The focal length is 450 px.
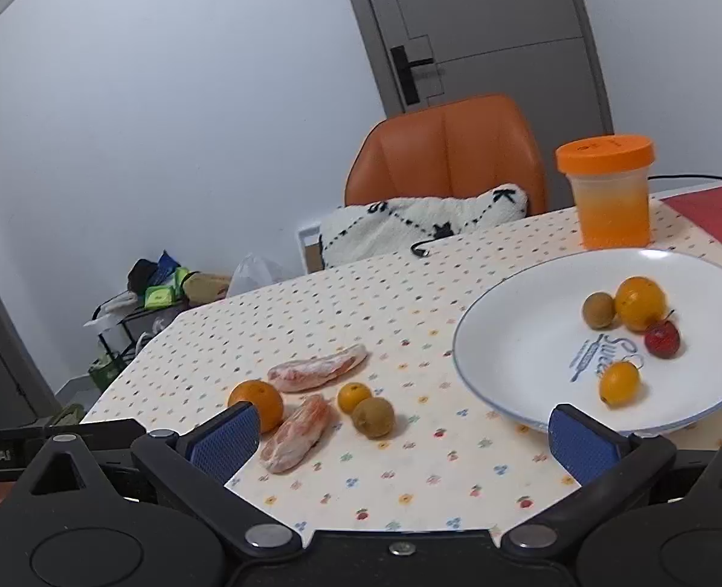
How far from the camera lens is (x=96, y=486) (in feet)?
0.21

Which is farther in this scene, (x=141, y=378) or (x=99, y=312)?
(x=99, y=312)

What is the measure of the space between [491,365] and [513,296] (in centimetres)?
7.0

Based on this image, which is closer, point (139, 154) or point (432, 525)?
point (432, 525)

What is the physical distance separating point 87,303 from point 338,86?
1750 mm

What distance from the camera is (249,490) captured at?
27.3cm

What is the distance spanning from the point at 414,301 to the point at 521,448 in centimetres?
23.1

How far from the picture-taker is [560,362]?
0.28 meters

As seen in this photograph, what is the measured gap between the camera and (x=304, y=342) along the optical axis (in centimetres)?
44.5

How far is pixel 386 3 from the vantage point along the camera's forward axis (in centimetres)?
145.1

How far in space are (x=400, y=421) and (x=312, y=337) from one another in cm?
18.0

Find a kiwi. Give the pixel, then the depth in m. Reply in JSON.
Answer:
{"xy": [599, 311], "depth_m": 0.284}

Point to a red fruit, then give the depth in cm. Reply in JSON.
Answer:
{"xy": [662, 338], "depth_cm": 23.5}

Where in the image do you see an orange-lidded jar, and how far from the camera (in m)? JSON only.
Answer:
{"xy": [611, 189], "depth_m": 0.366}

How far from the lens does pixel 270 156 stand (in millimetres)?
1767

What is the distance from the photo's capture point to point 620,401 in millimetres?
221

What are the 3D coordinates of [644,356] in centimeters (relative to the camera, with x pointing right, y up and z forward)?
(18.2, -4.1, 24.8)

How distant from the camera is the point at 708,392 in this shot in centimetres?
18.7

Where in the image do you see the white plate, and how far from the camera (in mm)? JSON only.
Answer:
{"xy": [509, 346], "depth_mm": 304}

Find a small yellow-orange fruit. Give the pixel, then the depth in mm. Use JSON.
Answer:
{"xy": [618, 382], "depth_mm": 220}

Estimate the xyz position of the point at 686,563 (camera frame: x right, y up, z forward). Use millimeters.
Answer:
(42, -36, 40)

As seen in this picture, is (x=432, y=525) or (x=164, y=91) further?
(x=164, y=91)
